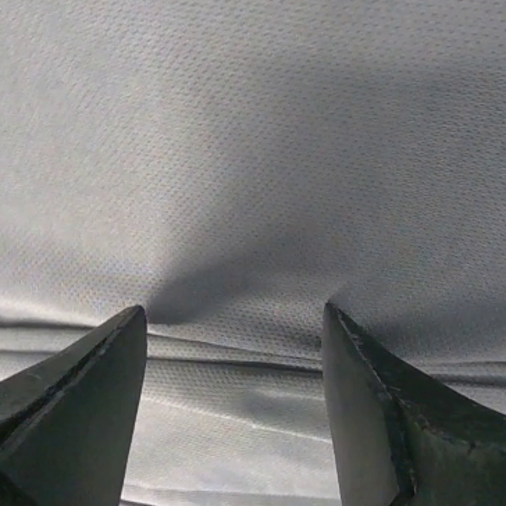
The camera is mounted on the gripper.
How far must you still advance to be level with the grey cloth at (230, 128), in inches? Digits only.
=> 0.5
